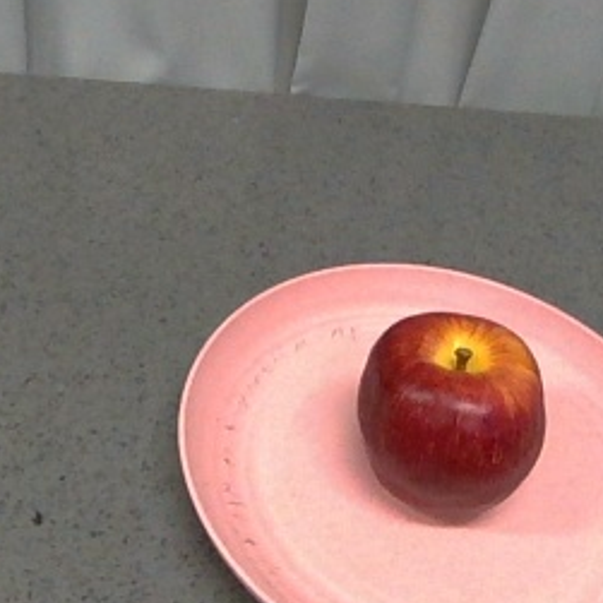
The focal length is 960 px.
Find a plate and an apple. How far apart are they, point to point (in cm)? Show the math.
Plate: pixel (546, 599), depth ≈ 38.2 cm
Apple: pixel (450, 392), depth ≈ 37.8 cm
Gap across the image ≈ 9.3 cm
Depth gap = 38.2 − 37.8 = 0.4 cm
Total distance = √(gap across the image² + depth gap²) = √(9.3² + 0.4²) = 9.3 cm
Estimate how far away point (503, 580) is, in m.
0.388
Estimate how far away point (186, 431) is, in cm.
41.2
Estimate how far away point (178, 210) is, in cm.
60.0
